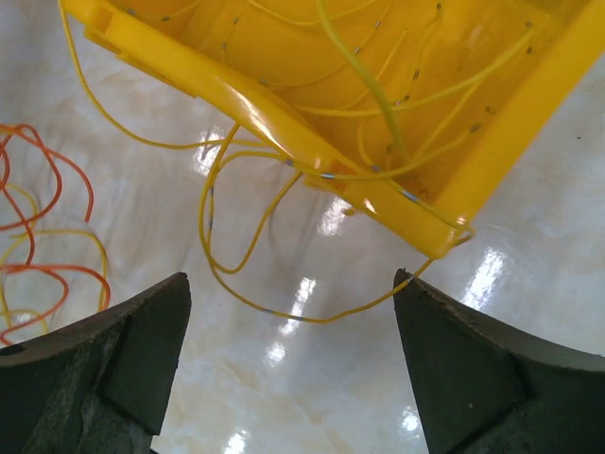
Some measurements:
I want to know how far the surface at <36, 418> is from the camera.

Approximately 6.1 cm

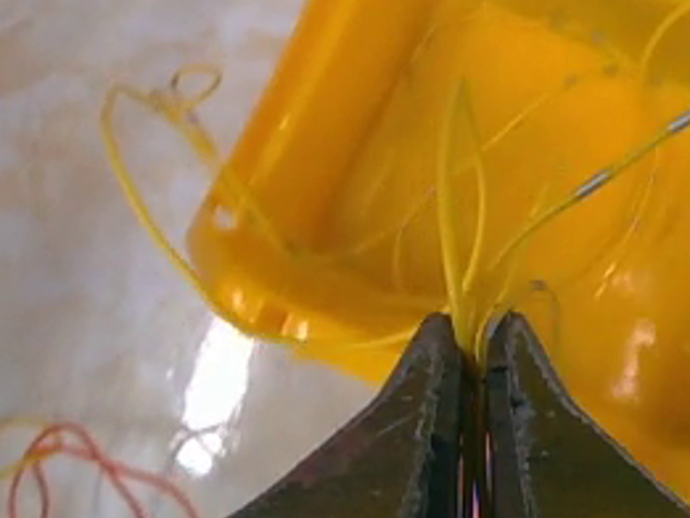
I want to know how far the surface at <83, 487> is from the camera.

Approximately 35.3 cm

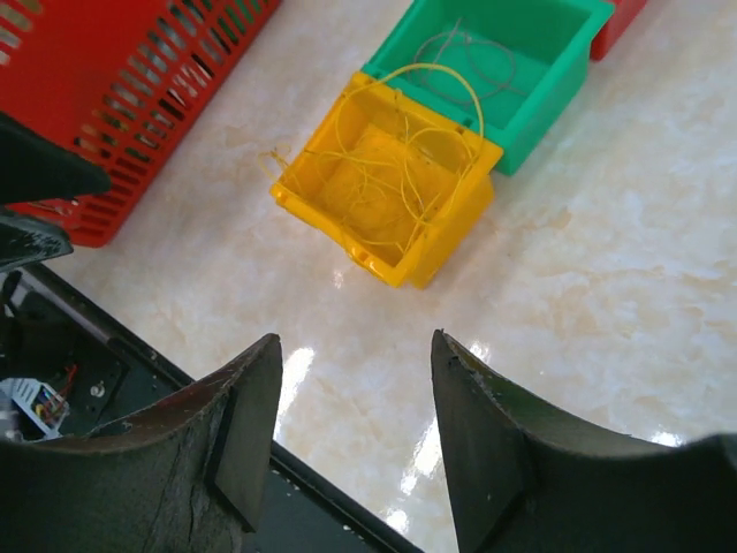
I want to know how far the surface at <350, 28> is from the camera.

Approximately 47.7 cm

